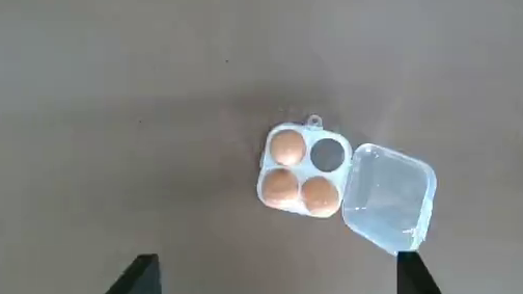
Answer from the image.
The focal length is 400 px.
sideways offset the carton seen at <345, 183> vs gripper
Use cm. 5.4 centimeters to the right
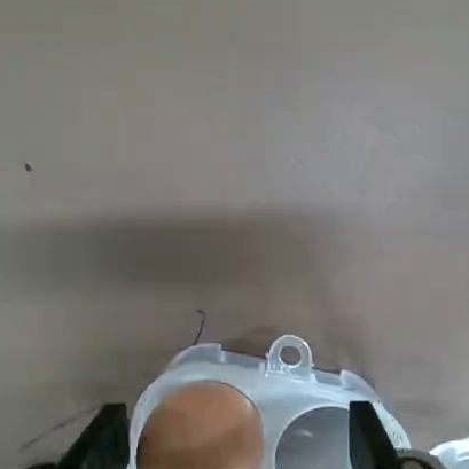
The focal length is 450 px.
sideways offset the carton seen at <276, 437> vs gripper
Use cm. 1.2 centimeters to the right
